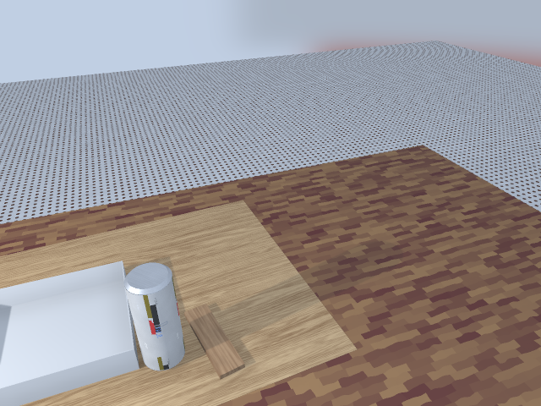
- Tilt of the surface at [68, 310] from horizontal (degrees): 0
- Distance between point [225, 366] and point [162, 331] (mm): 92
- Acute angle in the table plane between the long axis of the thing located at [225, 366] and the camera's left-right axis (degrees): 59
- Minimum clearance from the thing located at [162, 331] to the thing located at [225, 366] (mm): 20
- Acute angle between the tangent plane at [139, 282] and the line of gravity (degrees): 90
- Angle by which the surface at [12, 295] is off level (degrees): 90
